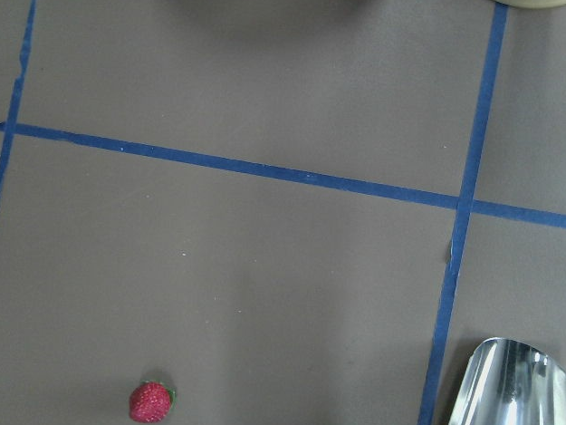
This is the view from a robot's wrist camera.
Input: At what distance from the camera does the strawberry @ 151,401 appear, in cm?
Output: About 33.0 cm
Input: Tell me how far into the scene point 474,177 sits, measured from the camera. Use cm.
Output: About 32.1 cm
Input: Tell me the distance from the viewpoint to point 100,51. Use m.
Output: About 0.371 m
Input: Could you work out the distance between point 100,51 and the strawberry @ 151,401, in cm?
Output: About 30.0 cm
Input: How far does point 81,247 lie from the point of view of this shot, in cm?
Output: About 36.7 cm
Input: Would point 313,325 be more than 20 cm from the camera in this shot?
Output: Yes
